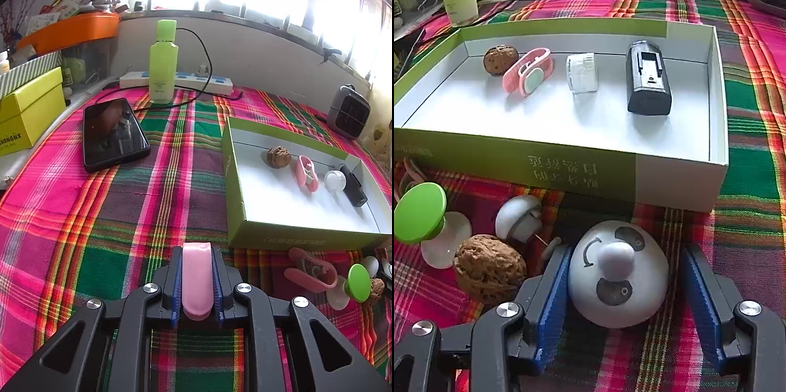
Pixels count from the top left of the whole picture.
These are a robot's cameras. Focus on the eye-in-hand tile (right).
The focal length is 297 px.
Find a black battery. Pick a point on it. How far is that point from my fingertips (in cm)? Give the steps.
Where the fingertips would meet: at (626, 260), depth ≈ 12.9 cm
Black battery: at (647, 85), depth ≈ 17.1 cm
Forward = object depth - fingertip depth = 17.1 - 12.9 = 4.2 cm
Right of the fingertips ≈ 1.3 cm
Down from the fingertips ≈ -9.2 cm
Straight-line distance = sqrt(forward^2 + right^2 + down^2) = sqrt(4.2^2 + 1.3^2 + (-9.2)^2) = 10.2 cm
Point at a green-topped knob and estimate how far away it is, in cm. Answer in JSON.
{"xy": [419, 213], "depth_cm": 11.0}
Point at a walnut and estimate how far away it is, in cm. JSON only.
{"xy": [501, 59], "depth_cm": 20.9}
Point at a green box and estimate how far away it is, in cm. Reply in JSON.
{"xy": [676, 188], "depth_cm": 12.7}
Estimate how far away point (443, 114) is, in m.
0.199
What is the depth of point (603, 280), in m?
0.099
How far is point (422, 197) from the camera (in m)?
0.116
